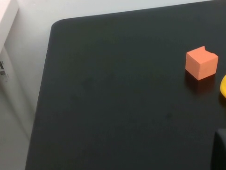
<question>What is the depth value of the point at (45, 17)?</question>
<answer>The point at (45, 17) sits about 27.3in away.</answer>
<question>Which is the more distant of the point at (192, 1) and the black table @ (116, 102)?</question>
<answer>I'd go with the point at (192, 1).</answer>
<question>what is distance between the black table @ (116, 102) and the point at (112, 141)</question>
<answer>Just about 3.0in.</answer>
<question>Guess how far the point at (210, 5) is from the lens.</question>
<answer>Around 25.9in.</answer>
